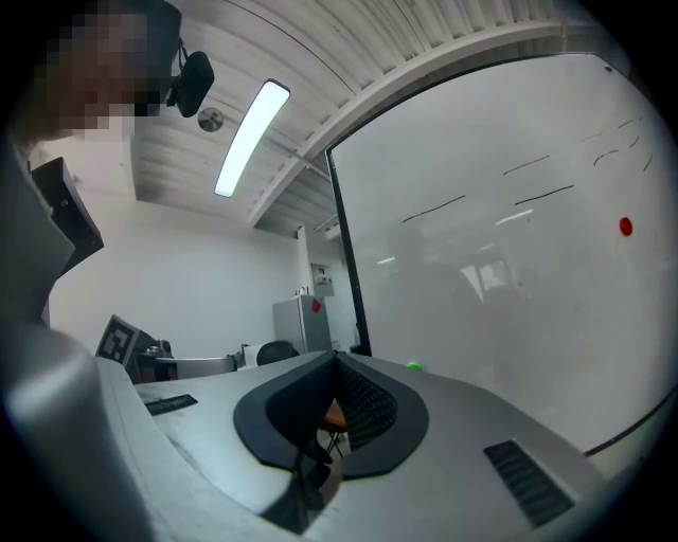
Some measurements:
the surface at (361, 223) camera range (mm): 391
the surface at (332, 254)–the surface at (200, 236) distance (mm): 2644
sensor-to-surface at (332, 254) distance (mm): 3739
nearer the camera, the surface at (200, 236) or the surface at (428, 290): surface at (428, 290)
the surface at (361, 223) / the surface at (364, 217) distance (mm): 18
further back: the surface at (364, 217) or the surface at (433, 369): surface at (364, 217)
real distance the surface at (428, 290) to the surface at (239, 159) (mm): 1831
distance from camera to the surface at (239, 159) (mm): 1231
